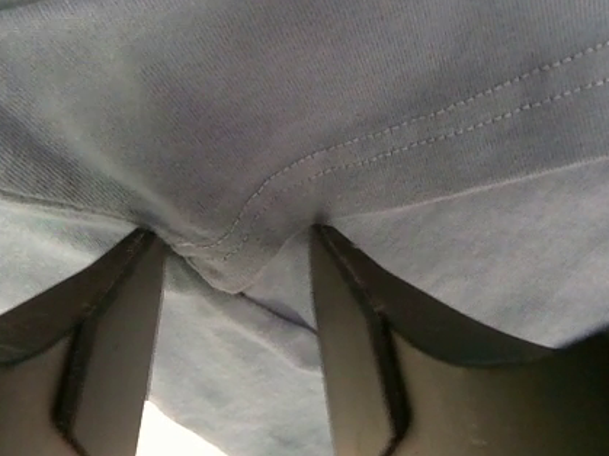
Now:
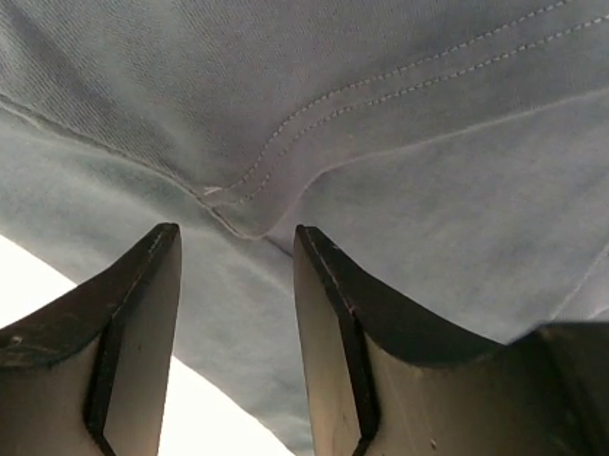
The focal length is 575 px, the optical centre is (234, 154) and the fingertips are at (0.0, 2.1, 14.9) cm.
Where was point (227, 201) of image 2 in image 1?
[208, 259]
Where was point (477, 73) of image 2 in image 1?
[477, 133]
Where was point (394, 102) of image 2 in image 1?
[386, 162]
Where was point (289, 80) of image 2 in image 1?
[270, 141]
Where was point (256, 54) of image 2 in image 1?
[231, 117]
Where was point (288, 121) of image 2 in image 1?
[269, 180]
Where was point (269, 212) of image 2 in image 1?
[255, 267]
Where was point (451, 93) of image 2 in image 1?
[448, 154]
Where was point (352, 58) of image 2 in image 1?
[338, 117]
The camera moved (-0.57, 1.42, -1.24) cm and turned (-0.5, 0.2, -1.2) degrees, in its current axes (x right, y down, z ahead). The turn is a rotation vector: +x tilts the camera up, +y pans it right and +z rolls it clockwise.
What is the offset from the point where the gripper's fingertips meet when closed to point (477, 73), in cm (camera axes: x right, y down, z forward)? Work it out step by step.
In image 1: (477, 133)
Lens distortion: small
Without the rotation = (477, 133) rotated by (0.5, -0.2, 1.2) degrees = (475, 133)
Shift in y = 133 − 73 = 60 px
Pixels from centre = 133 − 154 = -21 px
Depth = (focal length × move down − pixels from centre × move ahead) ÷ shift = (575 × 1.42 − (-21) × (-1.24)) ÷ 60 = (816.5 − 26.04) ÷ 60 = 790.46 ÷ 60 = 13.2 cm
Right of the camera = (x − centre x) × depth ÷ focal length = (477 − 234) × 13.2 ÷ 575 = 5.6 cm
Down from the camera = (y − centre y) × depth ÷ focal length = (73 − 154) × 13.2 ÷ 575 = -1.9 cm
Offset = (right, down, depth) − fingertips = (5.6, -1.9, 13.2) − (0.0, 2.1, 14.9) = (5.6, -4.0, -1.7) cm
Between the fingers? no
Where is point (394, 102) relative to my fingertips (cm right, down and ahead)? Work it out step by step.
In image 1: (386, 162)
Lens distortion: small
Without the rotation = (386, 162) rotated by (0.5, -0.2, 1.2) degrees = (384, 160)
Shift in y = 160 − 102 = 58 px
Pixels from centre = 160 − 154 = 6 px
Depth = (focal length × move down − pixels from centre × move ahead) ÷ shift = (575 × 1.42 − 6 × (-1.24)) ÷ 58 = (816.5 − (-7.44)) ÷ 58 = 823.94 ÷ 58 = 14.2 cm
Right of the camera = (x − centre x) × depth ÷ focal length = (394 − 234) × 14.2 ÷ 575 = 4.0 cm
Down from the camera = (y − centre y) × depth ÷ focal length = (102 − 154) × 14.2 ÷ 575 = -1.3 cm
Offset = (right, down, depth) − fingertips = (4.0, -1.3, 14.2) − (0.0, 2.1, 14.9) = (4.0, -3.4, -0.7) cm
Between the fingers? no
